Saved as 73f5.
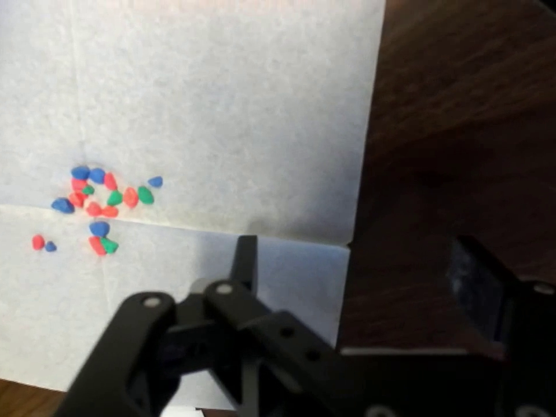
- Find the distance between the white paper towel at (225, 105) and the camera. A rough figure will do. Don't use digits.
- Eighteen centimetres
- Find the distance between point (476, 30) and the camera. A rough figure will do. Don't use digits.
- Sixteen centimetres
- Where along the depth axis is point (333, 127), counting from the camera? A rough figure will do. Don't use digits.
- Seventeen centimetres
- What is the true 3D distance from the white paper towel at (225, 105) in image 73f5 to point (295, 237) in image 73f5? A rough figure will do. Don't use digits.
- Seven centimetres
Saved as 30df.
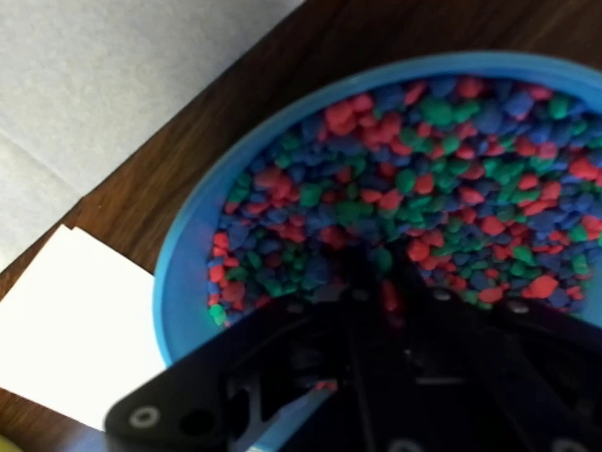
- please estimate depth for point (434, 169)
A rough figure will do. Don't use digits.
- Fourteen centimetres
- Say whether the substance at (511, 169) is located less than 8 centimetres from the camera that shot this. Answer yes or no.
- No
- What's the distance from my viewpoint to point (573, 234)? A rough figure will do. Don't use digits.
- Sixteen centimetres
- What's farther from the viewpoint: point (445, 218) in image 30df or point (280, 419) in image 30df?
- Point (445, 218) in image 30df
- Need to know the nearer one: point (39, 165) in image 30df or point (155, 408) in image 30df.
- Point (155, 408) in image 30df
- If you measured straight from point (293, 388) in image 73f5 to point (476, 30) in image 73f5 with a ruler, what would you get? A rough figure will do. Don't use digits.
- Fourteen centimetres
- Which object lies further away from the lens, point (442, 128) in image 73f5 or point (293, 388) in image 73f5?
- Point (442, 128) in image 73f5
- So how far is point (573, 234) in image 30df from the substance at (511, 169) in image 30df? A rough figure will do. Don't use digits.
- Four centimetres
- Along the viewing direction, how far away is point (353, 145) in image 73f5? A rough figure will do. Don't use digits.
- Eighteen centimetres
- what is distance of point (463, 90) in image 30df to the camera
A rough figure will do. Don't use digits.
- Twelve centimetres
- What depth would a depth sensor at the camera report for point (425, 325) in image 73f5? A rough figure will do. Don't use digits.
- Twenty-one centimetres
